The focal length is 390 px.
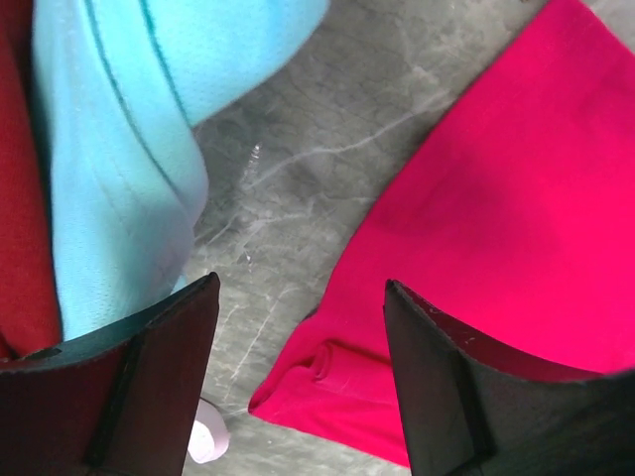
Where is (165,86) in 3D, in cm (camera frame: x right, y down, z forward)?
(-2.9, -3.0, 7.5)

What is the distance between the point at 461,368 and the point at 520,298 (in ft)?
0.621

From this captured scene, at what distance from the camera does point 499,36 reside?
167 millimetres

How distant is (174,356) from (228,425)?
0.793ft

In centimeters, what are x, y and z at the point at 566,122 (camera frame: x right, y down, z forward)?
(11.9, -5.6, 18.3)

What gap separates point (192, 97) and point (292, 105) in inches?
4.54

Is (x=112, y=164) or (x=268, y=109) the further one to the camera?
(x=268, y=109)

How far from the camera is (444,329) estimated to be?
0.094 metres

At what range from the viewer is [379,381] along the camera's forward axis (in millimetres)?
264

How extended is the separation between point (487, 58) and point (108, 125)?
161 mm

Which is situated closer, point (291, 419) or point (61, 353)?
point (61, 353)

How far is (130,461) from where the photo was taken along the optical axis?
0.083m

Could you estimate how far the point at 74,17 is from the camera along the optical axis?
0.075 metres

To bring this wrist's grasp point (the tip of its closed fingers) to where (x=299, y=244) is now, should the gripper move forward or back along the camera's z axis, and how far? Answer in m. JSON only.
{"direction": "forward", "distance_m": 0.075}

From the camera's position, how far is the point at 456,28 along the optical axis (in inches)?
6.54

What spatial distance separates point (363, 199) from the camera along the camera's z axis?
20.8 centimetres

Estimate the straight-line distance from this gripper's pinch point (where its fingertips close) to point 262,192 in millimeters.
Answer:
77

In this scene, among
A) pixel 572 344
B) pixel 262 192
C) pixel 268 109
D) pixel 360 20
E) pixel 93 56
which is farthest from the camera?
pixel 572 344

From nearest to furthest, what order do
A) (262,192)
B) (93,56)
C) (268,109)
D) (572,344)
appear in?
(93,56), (268,109), (262,192), (572,344)

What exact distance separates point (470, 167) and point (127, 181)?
0.539 ft

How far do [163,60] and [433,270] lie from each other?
19.0 centimetres

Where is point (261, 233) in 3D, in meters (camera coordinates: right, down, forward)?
(-0.031, -0.004, 0.221)

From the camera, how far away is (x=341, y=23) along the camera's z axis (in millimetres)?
167

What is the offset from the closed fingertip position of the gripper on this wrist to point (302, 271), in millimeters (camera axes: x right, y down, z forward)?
(-2, 1, 84)

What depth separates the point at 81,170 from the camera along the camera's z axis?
87 mm

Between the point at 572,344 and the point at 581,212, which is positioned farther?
the point at 572,344

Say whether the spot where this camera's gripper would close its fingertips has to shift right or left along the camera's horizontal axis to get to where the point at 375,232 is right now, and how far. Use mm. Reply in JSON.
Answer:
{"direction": "right", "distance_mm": 39}
